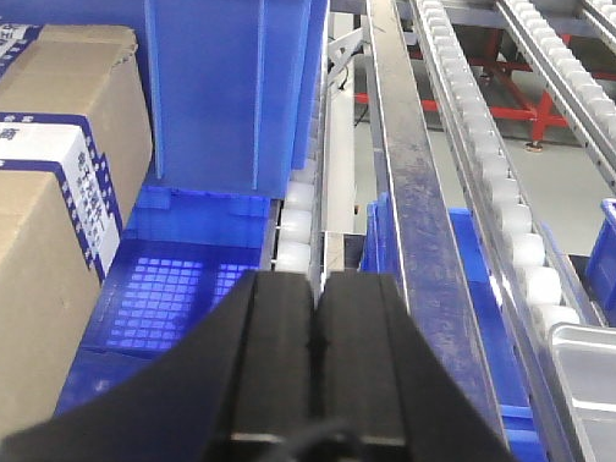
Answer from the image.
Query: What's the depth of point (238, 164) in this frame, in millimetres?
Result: 403 millimetres.
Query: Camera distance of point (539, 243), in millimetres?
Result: 442 millimetres.
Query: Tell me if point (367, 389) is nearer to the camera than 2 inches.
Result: No.
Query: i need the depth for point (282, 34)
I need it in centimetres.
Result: 33.0 centimetres.
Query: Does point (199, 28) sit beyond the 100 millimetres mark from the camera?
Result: Yes.
